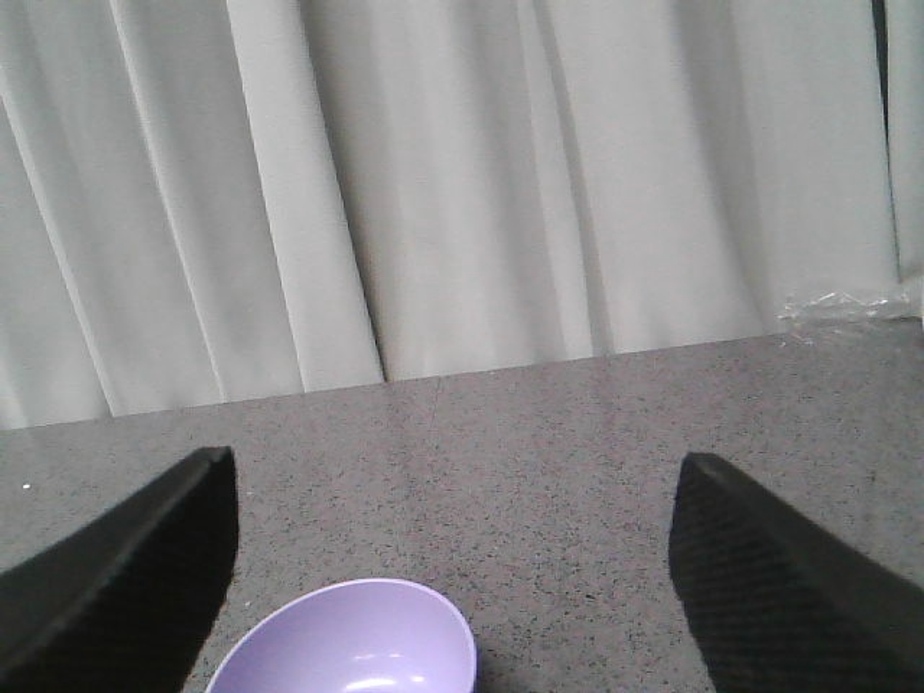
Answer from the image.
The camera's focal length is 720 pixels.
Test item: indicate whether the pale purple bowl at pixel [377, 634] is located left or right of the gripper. Left
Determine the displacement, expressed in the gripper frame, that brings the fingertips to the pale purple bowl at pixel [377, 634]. Left: 4.4 cm; down: 23.2 cm; forward: 21.2 cm
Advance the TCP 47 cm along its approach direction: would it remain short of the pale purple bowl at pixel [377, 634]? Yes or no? No
